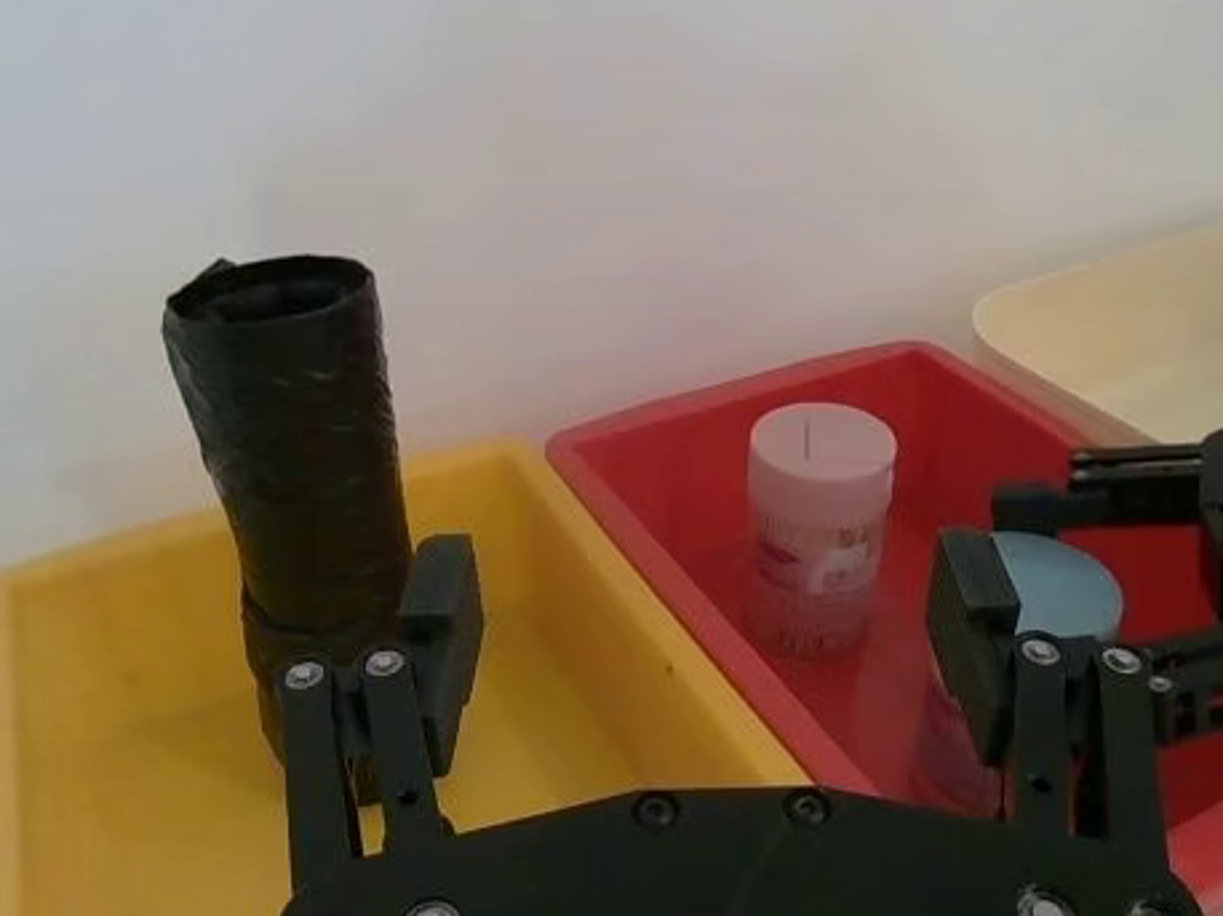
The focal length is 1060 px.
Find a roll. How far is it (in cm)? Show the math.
Position in the image: (292, 439)
Edge pixels: (227, 515), (398, 471)
Span in pixels = sqrt((398 - 227)**2 + (515 - 471)**2) = 177 px
Actual span ~ 4.4 cm
Depth = focal length * actual span / span in pixels = 1060 * 4.4 / 177 = 26.4 cm
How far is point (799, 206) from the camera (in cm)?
45.4
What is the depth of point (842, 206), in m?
0.467
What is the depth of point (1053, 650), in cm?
15.0
